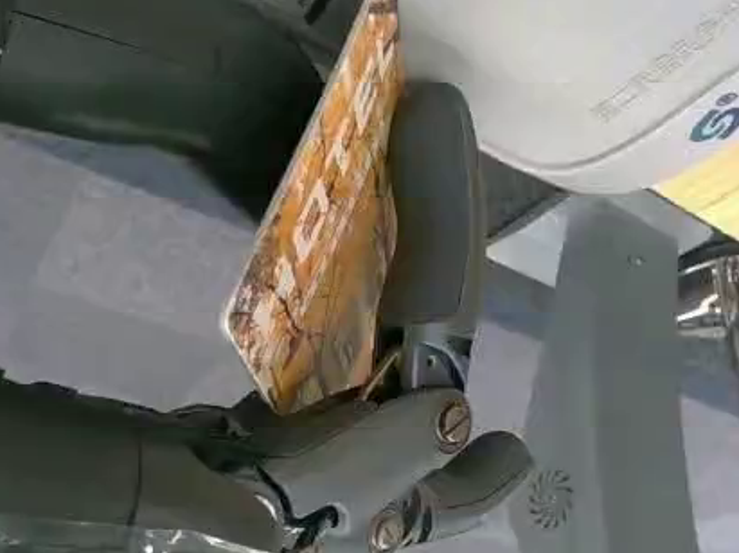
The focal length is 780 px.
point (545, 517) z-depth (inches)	44
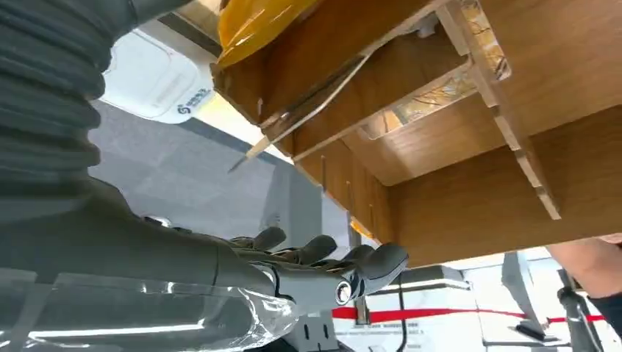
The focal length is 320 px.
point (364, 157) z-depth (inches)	9
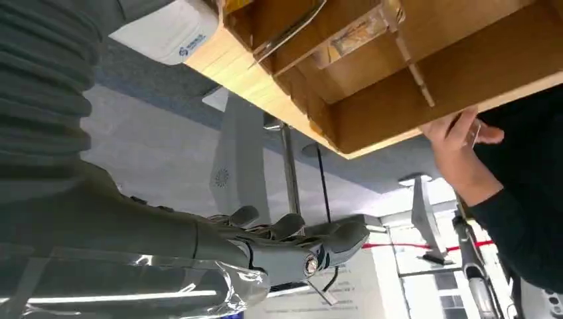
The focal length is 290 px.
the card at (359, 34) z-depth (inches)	10
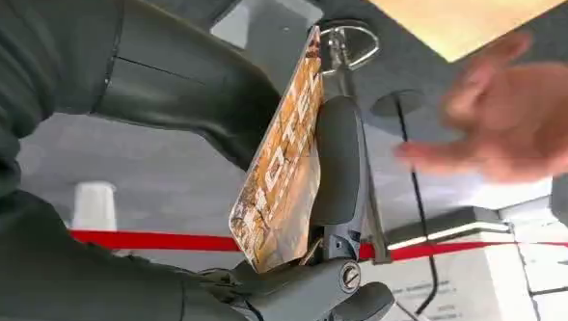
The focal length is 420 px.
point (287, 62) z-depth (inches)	54
